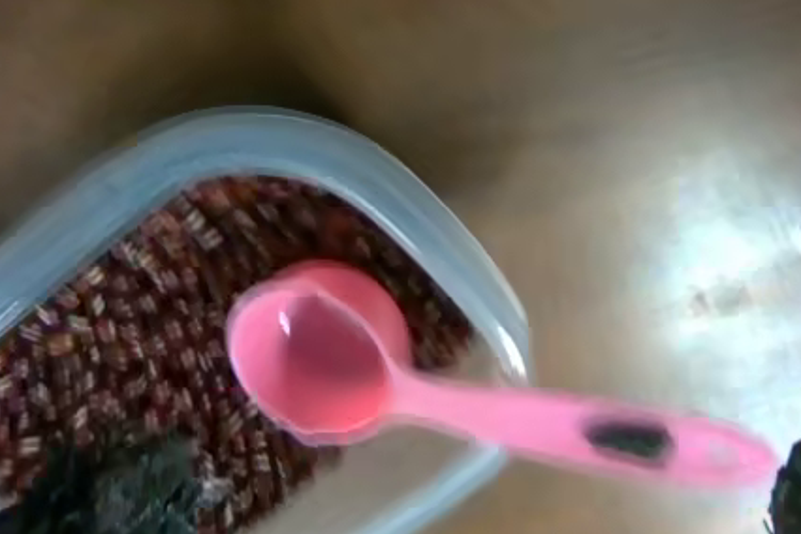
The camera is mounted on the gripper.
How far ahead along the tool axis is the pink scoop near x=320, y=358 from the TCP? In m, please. 0.068 m.
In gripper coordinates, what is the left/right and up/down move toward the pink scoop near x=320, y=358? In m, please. 0.048 m left / 0.028 m down.
